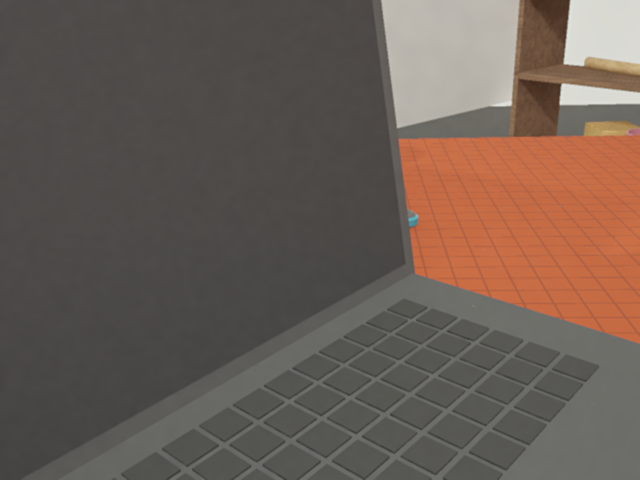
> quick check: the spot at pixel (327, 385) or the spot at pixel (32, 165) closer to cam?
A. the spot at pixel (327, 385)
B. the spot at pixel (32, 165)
B
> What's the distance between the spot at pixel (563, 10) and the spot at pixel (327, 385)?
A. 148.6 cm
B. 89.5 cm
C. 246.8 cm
A
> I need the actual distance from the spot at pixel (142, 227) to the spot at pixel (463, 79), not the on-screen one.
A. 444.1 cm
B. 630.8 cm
A
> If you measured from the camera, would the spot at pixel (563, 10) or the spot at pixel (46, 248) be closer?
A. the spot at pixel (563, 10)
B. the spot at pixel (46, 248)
B
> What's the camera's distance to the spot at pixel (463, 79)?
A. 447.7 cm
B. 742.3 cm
A
